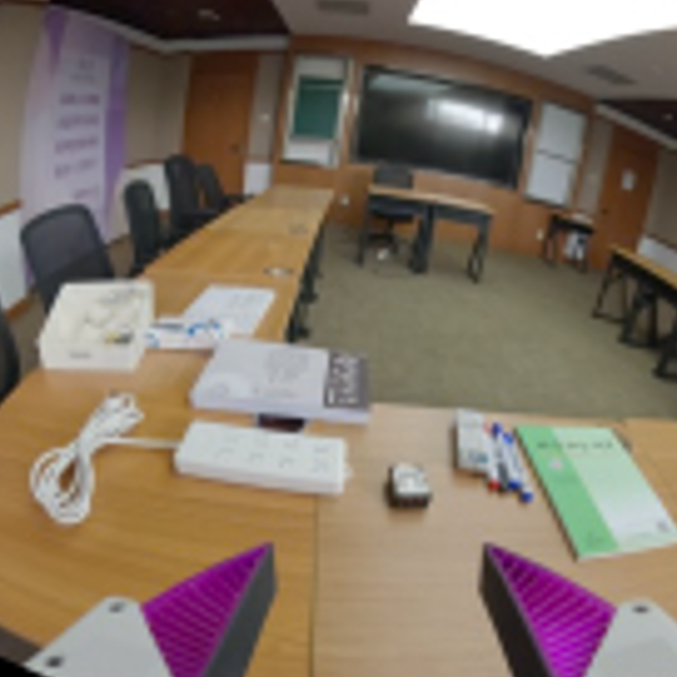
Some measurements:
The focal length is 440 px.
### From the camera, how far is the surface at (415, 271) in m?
Depth: 4.19 m.

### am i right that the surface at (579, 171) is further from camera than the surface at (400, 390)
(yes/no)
Yes

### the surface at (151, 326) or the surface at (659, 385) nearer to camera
The surface at (151, 326).

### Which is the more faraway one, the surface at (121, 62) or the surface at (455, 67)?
The surface at (455, 67), it's more distant.

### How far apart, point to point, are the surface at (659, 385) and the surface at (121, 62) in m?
Close to 6.02 m.

